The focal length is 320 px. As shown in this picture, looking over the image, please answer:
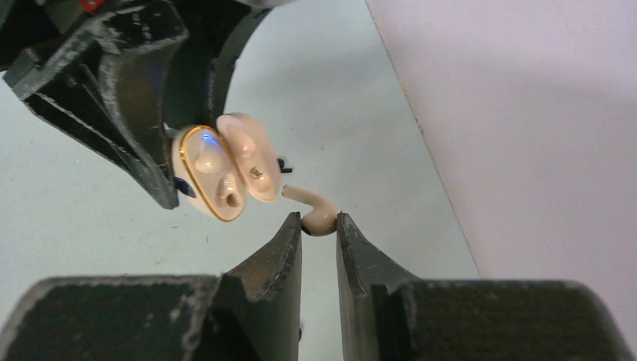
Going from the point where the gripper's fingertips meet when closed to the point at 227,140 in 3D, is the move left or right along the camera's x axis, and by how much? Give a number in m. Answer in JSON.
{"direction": "left", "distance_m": 0.045}

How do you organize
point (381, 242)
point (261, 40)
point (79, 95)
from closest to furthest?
1. point (79, 95)
2. point (261, 40)
3. point (381, 242)

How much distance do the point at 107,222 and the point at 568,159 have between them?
63.1 centimetres

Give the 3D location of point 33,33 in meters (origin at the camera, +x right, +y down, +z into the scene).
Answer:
(-0.093, -0.048, 0.104)

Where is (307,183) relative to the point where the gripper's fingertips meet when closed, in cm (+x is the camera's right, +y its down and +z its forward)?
(-1.9, -1.5, 31.2)

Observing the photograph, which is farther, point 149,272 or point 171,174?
point 149,272

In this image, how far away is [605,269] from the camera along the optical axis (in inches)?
20.99

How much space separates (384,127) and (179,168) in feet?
1.576

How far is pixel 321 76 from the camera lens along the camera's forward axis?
0.508m

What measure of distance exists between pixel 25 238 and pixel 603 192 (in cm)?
72.2

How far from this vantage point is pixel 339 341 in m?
0.454

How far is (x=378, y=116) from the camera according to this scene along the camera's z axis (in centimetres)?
57.6

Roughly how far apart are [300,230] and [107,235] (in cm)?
27.6

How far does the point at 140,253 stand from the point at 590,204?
0.638 meters

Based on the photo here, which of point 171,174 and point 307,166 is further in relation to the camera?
point 307,166

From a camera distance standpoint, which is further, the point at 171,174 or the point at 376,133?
the point at 376,133

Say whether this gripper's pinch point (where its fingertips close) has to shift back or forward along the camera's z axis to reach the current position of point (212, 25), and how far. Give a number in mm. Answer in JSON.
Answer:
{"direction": "back", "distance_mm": 30}

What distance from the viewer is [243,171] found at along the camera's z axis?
167 mm

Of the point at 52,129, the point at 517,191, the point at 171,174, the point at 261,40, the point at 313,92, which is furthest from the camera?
the point at 517,191

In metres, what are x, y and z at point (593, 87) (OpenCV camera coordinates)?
(0.381, -0.132, 0.448)

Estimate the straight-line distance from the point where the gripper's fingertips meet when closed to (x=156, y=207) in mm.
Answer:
257

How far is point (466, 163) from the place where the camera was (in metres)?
0.622

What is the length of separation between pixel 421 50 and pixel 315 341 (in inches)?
20.36

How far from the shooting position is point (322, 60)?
0.516m

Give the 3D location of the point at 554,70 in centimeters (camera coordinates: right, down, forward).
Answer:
(34.2, -16.3, 46.8)

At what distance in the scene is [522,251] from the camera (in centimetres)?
61.8

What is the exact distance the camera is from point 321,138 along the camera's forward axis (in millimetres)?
488
